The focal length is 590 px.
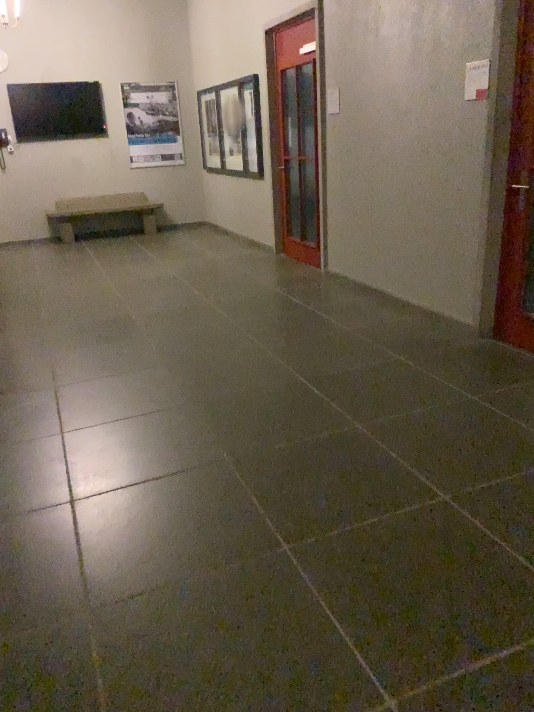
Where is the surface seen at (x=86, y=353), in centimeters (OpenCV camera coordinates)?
(-127, 4, 420)

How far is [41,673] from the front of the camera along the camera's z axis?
167 centimetres

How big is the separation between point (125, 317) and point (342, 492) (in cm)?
309

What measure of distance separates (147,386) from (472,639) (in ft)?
7.76

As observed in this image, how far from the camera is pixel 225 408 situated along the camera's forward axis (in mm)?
3215

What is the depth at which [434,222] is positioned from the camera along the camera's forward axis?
4277mm

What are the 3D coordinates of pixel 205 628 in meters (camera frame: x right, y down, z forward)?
(-0.18, 0.85, 1.79)

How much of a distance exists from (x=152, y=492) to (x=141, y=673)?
2.98 ft

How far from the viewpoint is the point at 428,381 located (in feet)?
11.0

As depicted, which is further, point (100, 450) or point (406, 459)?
point (100, 450)

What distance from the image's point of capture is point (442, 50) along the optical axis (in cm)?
388

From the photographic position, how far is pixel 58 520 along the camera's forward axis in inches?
92.7

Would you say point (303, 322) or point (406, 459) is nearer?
point (406, 459)

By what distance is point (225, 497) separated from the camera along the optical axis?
2.43 metres

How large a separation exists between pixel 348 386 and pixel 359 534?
4.26 feet

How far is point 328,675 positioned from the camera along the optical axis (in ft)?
5.28

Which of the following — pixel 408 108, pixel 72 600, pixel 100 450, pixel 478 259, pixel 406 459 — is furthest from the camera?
pixel 408 108

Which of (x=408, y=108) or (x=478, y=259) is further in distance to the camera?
(x=408, y=108)

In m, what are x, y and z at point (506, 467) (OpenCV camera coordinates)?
(1.03, 0.51, 2.52)

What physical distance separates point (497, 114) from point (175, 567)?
3128mm

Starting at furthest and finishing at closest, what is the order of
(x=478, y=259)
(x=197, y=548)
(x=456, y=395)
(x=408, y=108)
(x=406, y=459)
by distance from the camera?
(x=408, y=108), (x=478, y=259), (x=456, y=395), (x=406, y=459), (x=197, y=548)

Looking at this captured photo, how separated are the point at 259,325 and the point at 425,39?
2.30 meters

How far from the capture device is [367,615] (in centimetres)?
179
